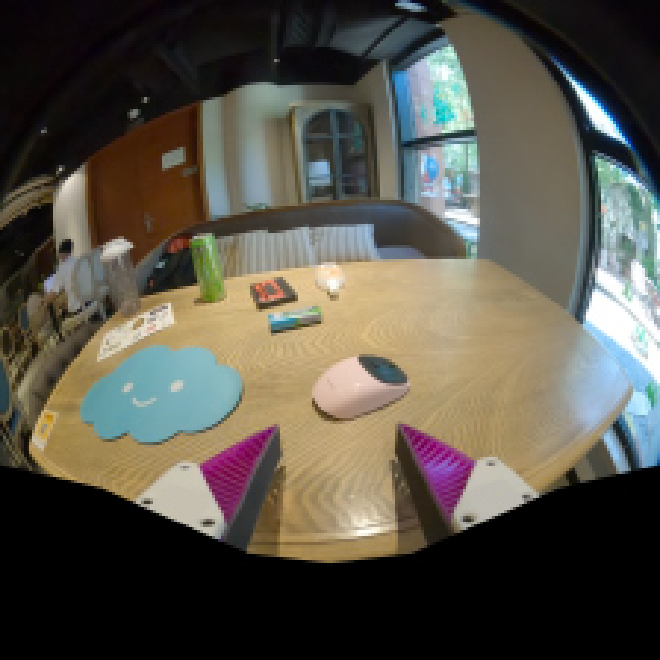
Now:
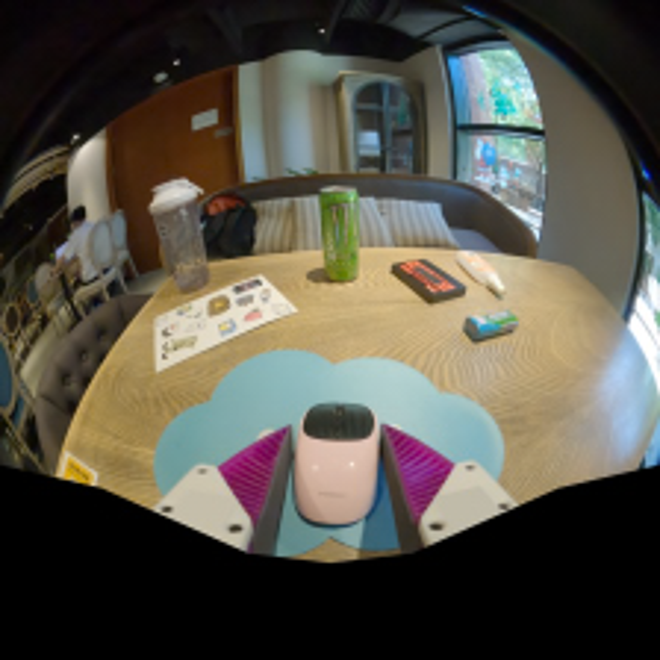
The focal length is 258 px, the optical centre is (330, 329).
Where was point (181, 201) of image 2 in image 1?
[118, 254]
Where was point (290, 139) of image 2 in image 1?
[248, 175]
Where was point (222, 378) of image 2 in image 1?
[122, 361]
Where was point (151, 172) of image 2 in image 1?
[127, 210]
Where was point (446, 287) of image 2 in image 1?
[276, 296]
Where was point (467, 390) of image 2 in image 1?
[238, 364]
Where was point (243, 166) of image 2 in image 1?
[207, 203]
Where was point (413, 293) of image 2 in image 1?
[254, 304]
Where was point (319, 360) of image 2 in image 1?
[167, 350]
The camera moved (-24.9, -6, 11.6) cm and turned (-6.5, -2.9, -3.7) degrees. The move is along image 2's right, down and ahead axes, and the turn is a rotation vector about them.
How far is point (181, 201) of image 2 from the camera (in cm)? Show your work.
Match in image 1: (118, 254)
Lens distortion: too large to triangulate
Depth ≈ 33.4 cm
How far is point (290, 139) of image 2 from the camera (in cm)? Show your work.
Match in image 1: (248, 175)
Lens distortion: too large to triangulate
Depth ≈ 208.9 cm
